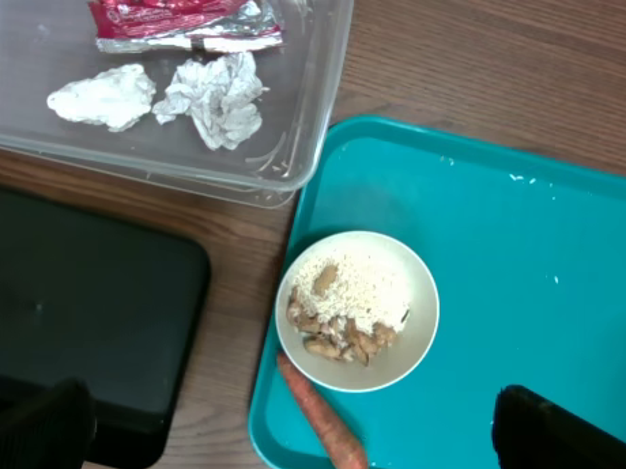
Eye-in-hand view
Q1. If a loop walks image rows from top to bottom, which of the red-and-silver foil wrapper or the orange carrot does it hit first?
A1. The red-and-silver foil wrapper

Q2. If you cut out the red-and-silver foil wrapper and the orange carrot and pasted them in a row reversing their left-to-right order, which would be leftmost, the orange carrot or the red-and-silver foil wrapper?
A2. The orange carrot

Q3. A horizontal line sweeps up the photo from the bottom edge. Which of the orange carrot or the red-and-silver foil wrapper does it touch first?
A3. The orange carrot

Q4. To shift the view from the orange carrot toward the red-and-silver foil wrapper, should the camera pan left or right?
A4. Left

